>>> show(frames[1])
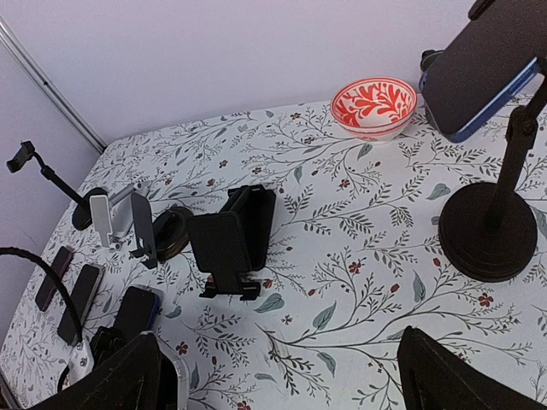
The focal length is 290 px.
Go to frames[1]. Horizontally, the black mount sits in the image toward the left.
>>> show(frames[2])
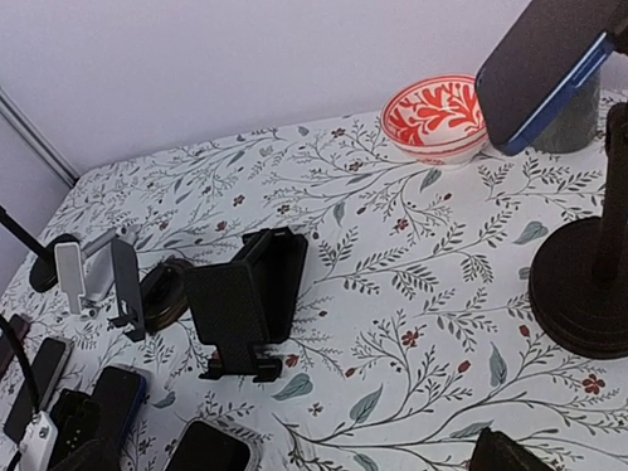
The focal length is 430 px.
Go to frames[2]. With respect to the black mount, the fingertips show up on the right side of the frame.
